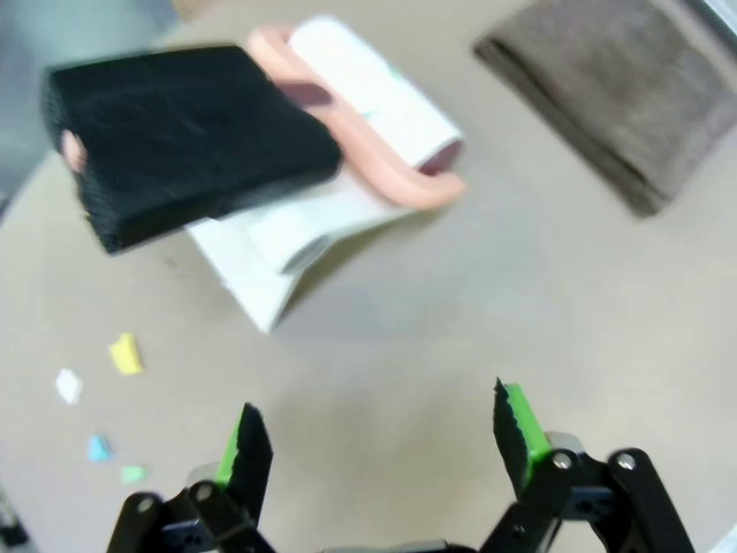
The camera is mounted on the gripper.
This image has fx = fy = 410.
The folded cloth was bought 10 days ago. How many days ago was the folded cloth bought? The folded cloth was bought 10 days ago.
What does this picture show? A robot gripper with black and green fingertips is open above a pale surface that has a white roll with a pinkish handle and a black block-like object, a folded grey-brown cloth and a few small colored scraps on it.
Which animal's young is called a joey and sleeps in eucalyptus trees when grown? The koala
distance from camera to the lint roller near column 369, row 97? Approximately 6.9 inches.
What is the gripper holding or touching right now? Nothing; it's empty.
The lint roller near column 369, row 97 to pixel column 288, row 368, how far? Approximately 6.0 inches.
